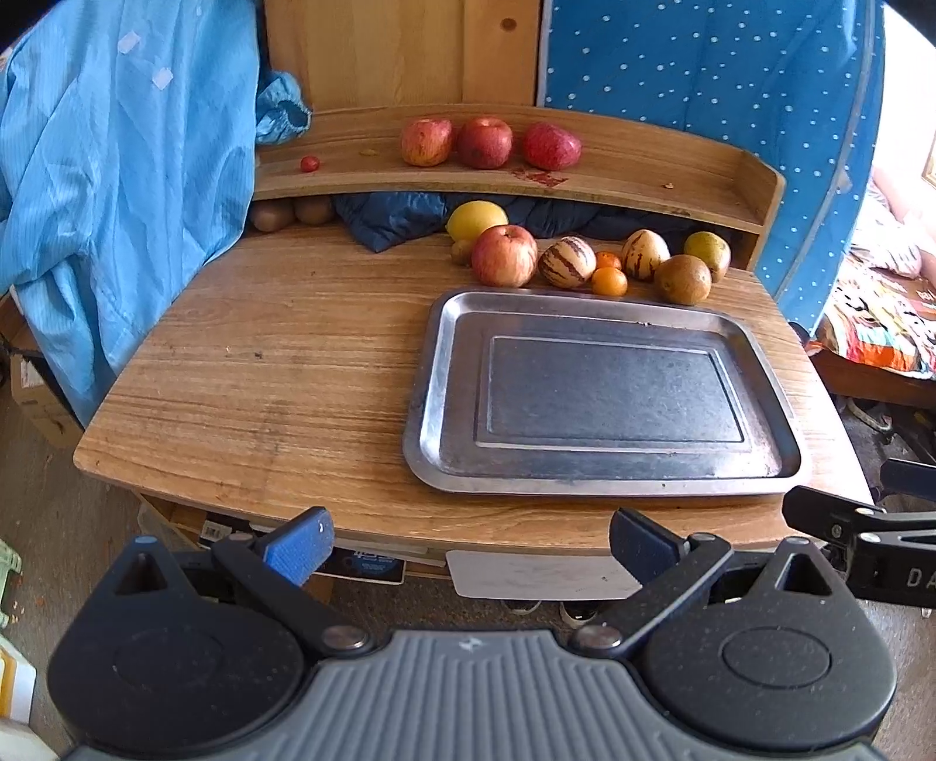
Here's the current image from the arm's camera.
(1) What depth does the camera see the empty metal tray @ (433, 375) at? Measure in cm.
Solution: 31.3cm
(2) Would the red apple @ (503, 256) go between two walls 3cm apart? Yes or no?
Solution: No
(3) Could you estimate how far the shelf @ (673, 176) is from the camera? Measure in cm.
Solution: 47.2cm
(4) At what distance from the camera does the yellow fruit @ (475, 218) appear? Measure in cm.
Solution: 41.4cm
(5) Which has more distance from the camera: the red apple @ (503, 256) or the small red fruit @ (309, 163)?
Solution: The small red fruit
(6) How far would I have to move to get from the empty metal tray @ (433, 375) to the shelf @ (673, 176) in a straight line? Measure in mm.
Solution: 439mm
